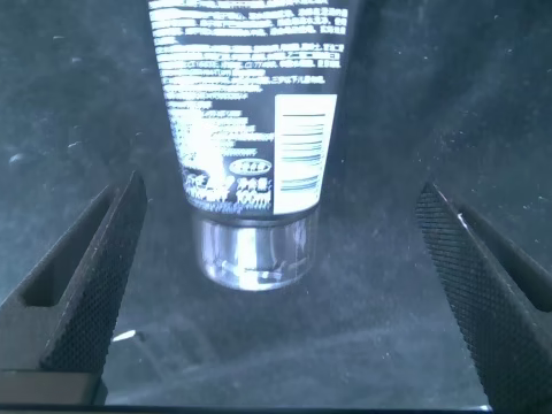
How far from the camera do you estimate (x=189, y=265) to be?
0.194 m

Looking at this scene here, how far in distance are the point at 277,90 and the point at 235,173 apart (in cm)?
2.7

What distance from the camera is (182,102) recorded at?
0.111m

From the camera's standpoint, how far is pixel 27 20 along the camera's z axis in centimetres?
12.2

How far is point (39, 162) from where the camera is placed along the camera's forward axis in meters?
0.158

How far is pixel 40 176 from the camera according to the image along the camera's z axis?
0.533 feet

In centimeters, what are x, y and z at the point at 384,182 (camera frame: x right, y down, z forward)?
(4.5, -1.0, 15.9)

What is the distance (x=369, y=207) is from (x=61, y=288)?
125 millimetres

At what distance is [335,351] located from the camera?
238 mm

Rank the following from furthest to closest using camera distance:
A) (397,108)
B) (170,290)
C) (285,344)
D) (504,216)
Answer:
(285,344), (170,290), (504,216), (397,108)

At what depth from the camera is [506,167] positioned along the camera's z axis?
0.152 metres

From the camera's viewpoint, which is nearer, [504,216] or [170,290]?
[504,216]

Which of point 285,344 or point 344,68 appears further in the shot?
point 285,344

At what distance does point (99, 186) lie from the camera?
0.541ft

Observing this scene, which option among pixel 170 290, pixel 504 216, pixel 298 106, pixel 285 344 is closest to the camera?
pixel 298 106

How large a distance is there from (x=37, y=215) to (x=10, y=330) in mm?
127

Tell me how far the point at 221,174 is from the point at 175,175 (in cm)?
5.3

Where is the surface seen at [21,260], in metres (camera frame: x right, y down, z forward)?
(-0.141, 0.030, 0.197)

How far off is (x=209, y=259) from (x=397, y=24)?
0.100 m

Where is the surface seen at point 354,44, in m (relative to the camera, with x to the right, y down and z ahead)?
(0.026, -0.054, 0.126)

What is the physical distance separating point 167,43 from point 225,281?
3.18 inches

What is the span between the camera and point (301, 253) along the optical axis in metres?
0.132

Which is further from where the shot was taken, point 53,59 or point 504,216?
point 504,216
